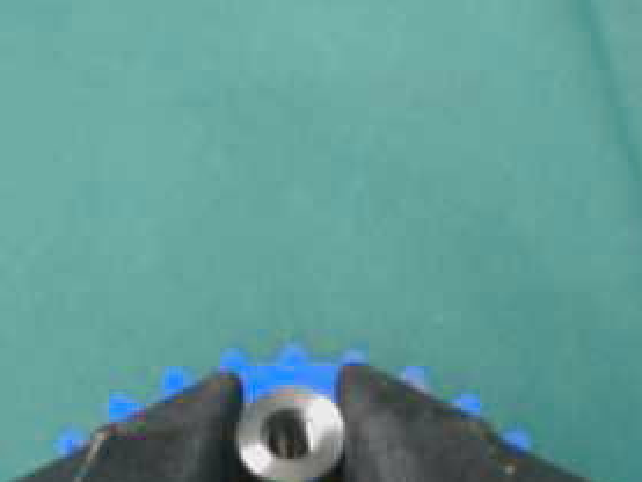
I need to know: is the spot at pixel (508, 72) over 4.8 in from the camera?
Yes.
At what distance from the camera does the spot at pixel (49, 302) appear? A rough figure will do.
Approximately 9 in.
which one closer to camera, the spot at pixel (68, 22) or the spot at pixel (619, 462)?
The spot at pixel (619, 462).
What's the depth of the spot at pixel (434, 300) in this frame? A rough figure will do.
Approximately 9 in.
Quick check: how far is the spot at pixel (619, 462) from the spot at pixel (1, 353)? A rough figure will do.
Approximately 4 in.
